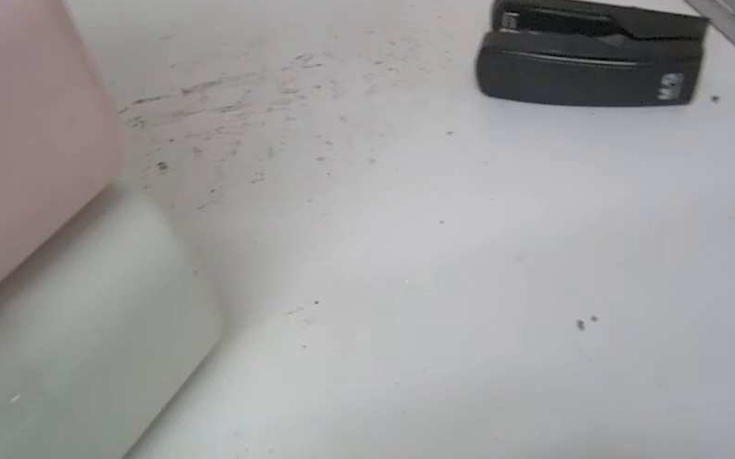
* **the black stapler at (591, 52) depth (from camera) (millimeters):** 285
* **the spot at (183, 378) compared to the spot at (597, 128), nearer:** spot at (183, 378)
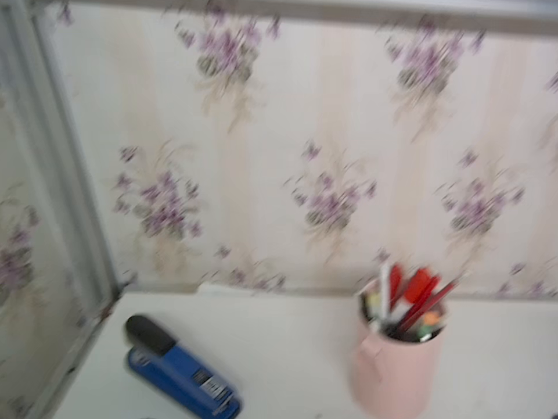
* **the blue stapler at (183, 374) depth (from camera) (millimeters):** 425
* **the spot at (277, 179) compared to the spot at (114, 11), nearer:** spot at (114, 11)
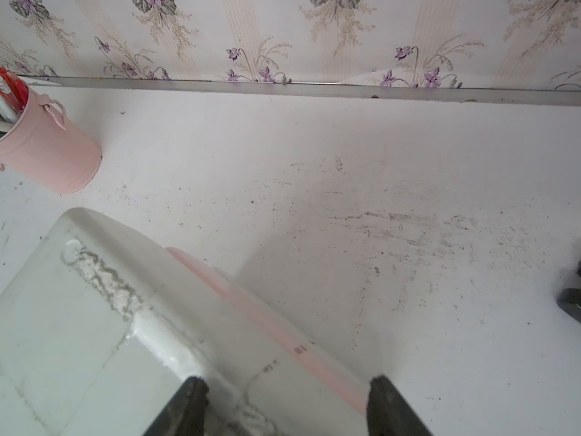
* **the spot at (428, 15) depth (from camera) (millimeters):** 347
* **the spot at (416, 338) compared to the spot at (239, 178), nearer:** spot at (416, 338)
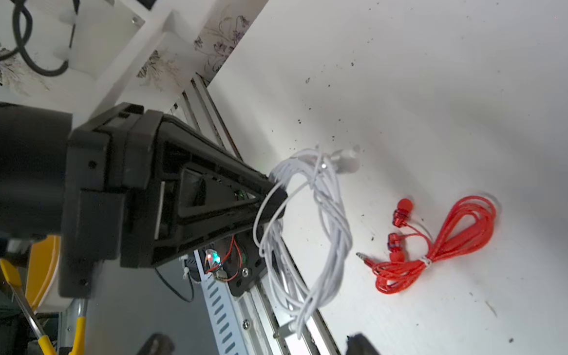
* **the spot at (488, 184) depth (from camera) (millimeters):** 263
